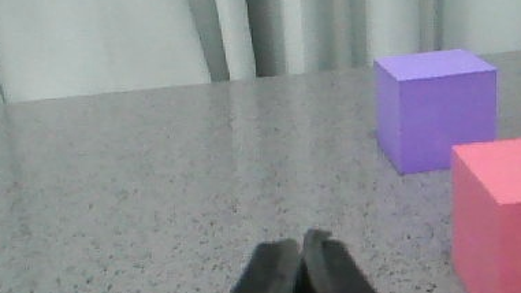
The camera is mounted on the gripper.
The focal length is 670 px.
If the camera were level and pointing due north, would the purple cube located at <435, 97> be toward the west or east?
east

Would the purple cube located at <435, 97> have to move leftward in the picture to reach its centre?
yes

